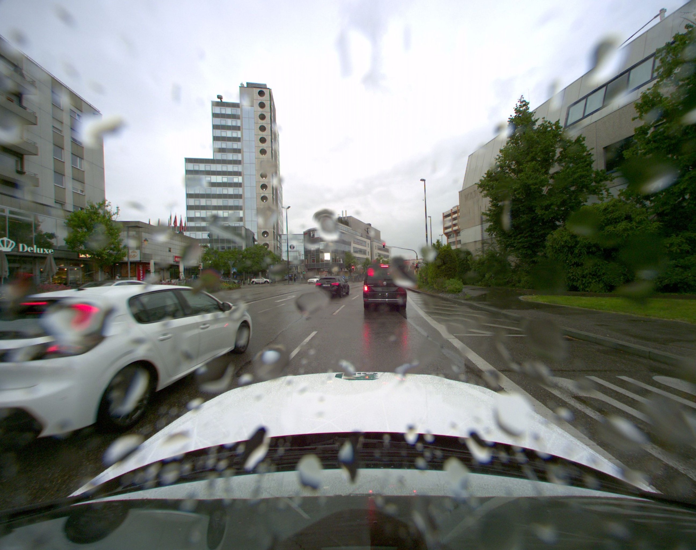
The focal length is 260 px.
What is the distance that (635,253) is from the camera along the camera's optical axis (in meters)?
11.7

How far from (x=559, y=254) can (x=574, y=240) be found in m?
1.27

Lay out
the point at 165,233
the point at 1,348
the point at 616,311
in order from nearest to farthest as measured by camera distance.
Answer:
the point at 1,348, the point at 616,311, the point at 165,233

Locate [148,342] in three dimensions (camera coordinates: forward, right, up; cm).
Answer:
(291, -228, -76)

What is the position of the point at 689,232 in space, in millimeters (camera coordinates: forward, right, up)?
(10933, 14131, 1680)

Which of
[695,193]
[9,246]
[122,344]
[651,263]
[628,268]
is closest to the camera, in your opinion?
[122,344]

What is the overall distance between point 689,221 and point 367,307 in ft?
52.2

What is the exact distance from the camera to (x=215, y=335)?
4.24 metres

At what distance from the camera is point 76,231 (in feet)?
73.3

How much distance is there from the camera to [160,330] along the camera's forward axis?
10.2ft

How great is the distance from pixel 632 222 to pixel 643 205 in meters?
2.38

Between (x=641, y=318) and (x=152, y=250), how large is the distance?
137 feet

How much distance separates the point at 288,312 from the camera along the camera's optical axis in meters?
10.7

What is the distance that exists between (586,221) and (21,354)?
718 inches

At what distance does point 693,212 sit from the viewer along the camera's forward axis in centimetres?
1217

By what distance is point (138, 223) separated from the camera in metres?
30.1

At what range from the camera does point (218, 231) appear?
2972 inches

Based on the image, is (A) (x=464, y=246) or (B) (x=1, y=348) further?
(A) (x=464, y=246)

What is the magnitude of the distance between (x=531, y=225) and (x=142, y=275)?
1599 inches

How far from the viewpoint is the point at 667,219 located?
42.9 feet

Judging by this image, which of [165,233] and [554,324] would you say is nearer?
[554,324]

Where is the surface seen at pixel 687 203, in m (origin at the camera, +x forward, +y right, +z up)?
(10.33, 13.25, 2.75)

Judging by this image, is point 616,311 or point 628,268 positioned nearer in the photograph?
point 616,311
